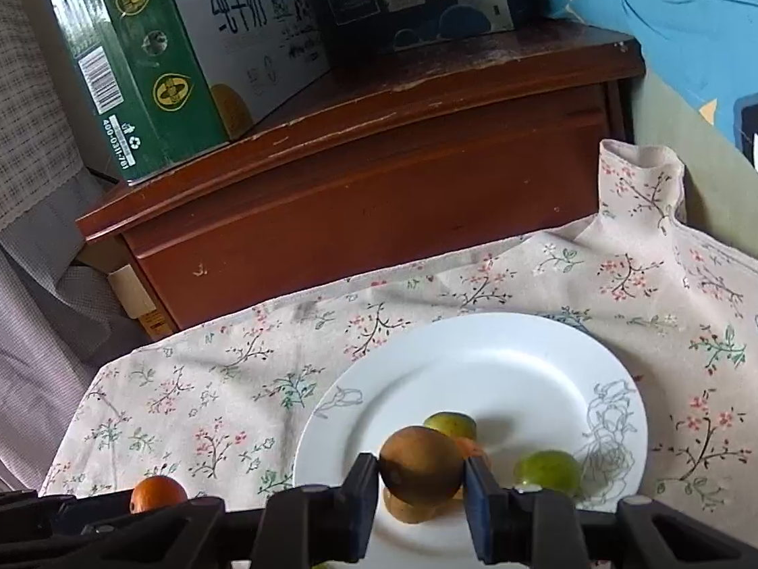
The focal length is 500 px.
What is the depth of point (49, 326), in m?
0.52
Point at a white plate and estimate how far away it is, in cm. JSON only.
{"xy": [538, 385], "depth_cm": 30.1}
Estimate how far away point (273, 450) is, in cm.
32.4
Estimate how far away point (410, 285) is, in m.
0.42
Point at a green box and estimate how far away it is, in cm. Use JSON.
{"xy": [190, 32], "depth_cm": 28.2}
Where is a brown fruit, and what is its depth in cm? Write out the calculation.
Pixel: (418, 459)
Endpoints: (418, 506), (423, 426)
Span in the image = √((423 - 418)² + (506 - 426)²) = 80 px
True span ≈ 2.3 cm
Distance = focal length · true span / span in the image = 500 · 2.3 / 80 = 14.4 cm
